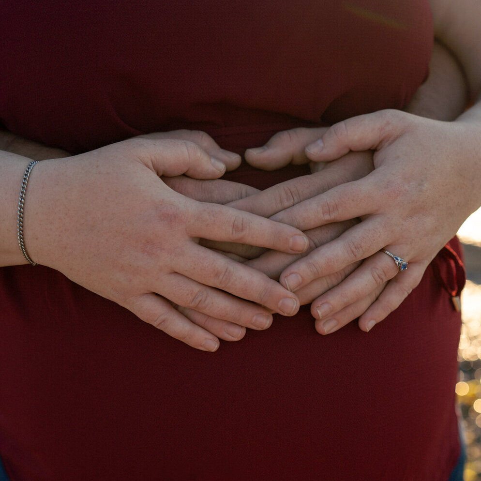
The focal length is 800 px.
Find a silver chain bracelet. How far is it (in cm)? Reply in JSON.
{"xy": [22, 210], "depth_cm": 47.5}
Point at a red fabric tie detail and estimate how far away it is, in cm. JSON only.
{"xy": [451, 267], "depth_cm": 55.8}
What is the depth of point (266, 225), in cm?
48.2
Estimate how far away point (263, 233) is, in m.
0.482
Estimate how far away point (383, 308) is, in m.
0.508
